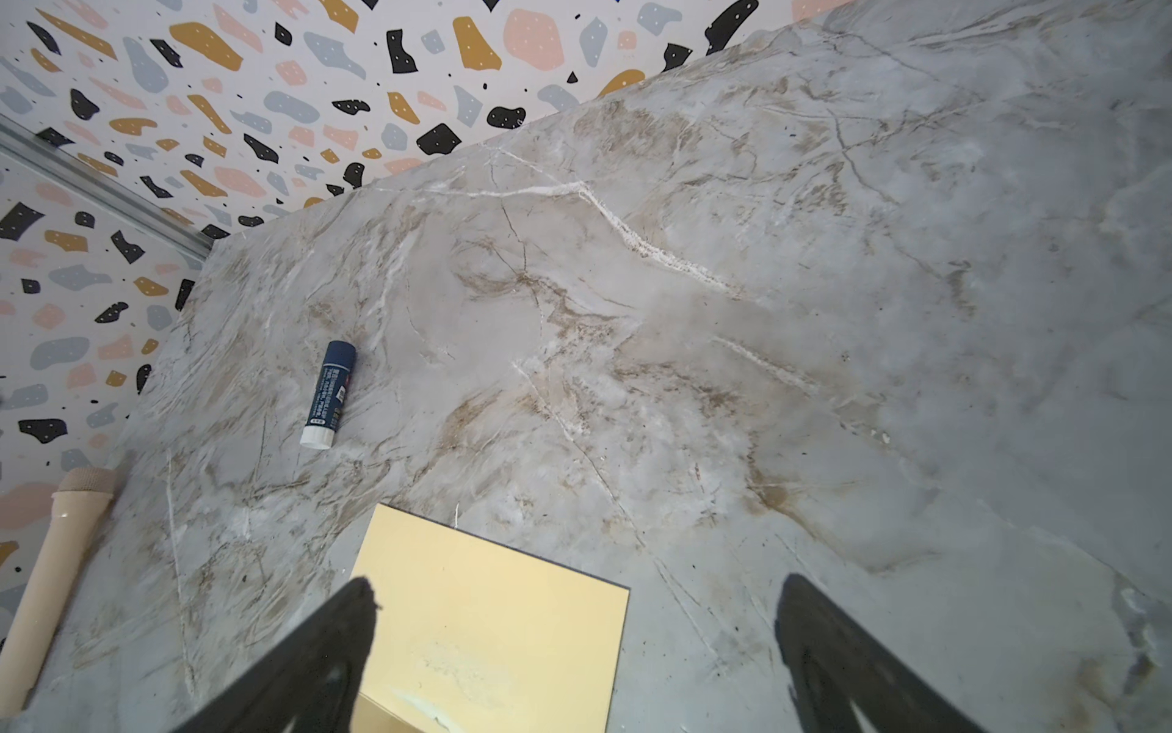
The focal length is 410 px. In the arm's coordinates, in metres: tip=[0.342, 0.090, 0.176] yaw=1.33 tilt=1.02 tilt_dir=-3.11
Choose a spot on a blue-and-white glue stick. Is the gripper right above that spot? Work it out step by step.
Blue-and-white glue stick: at (319, 431)
Spot straight below the gripper: (694, 598)
Offset right in the image ≈ -0.315 m
Offset up in the image ≈ 0.131 m
Image right, in the arm's axes = (cos(yaw), sin(yaw)) = (cos(1.33), sin(1.33)) = (0.238, 0.971)
Image up, in the arm's axes = (-sin(yaw), cos(yaw)) = (-0.971, 0.238)
Move = offset right × image right + offset up × image up = -0.315 × (0.238, 0.971) + 0.131 × (-0.971, 0.238) = (-0.202, -0.275) m
Target = tip + move = (0.342, 0.090) + (-0.202, -0.275) = (0.140, -0.185) m
Length of the move = √((-0.202)² + (-0.275)²) = 0.341 m
Lined up (within 0.02 m)? 0.341 ≥ 0.02, so no
